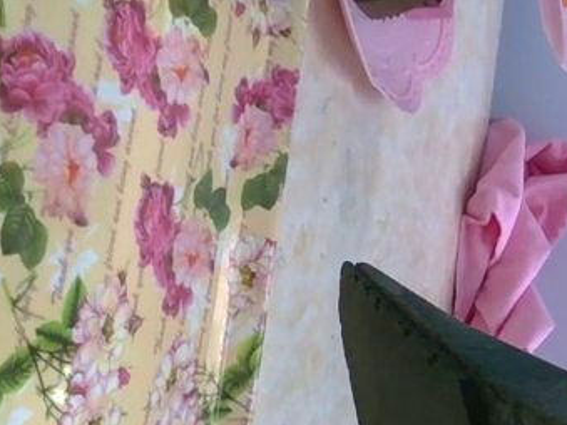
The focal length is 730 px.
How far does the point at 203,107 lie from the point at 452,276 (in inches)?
19.44

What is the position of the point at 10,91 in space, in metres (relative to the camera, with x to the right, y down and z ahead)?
(-0.085, -0.038, 0.213)

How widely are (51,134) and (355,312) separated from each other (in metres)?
0.13

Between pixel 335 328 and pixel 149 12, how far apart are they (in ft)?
0.92

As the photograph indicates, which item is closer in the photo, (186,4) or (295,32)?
(186,4)

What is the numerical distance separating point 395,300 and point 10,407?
0.523ft

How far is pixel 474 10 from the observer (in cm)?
72.1

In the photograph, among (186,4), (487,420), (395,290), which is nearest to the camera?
(487,420)

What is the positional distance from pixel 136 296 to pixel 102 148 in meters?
0.06

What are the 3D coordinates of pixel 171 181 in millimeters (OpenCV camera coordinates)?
(-47, -13, 294)

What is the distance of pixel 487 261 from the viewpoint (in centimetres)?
74.8

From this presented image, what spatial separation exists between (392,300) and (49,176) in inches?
5.77

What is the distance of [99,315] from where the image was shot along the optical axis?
26.3cm

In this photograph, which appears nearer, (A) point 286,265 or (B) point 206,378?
(B) point 206,378

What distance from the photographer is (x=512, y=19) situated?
86.2 centimetres

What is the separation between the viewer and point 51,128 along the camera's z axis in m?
0.23

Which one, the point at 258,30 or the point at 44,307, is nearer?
the point at 44,307

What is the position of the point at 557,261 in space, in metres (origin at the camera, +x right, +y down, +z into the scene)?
(0.290, 0.052, 0.846)

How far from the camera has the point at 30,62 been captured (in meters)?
0.22

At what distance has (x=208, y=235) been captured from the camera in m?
0.33

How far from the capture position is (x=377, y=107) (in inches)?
20.22

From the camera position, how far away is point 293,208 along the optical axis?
41.3 centimetres

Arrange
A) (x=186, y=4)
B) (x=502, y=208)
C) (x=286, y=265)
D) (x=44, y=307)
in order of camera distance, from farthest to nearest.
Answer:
(x=502, y=208) → (x=286, y=265) → (x=186, y=4) → (x=44, y=307)
